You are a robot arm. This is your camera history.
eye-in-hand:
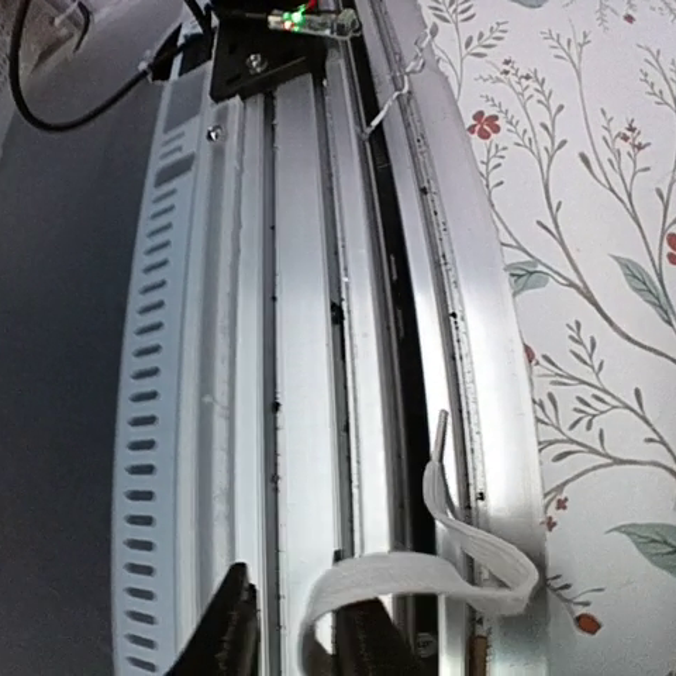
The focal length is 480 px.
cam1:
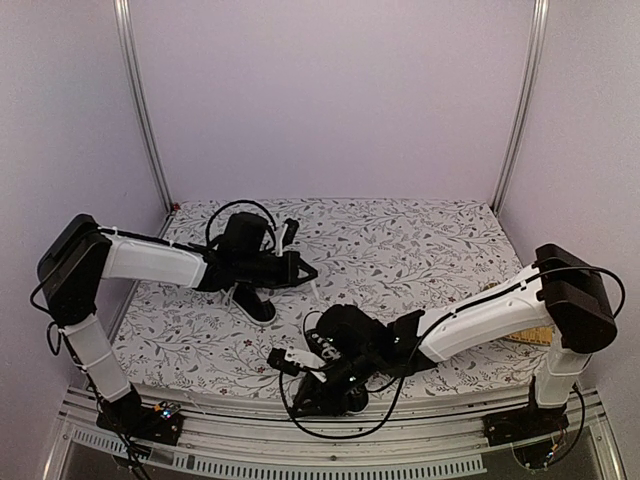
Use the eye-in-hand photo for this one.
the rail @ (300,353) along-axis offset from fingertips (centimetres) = 10
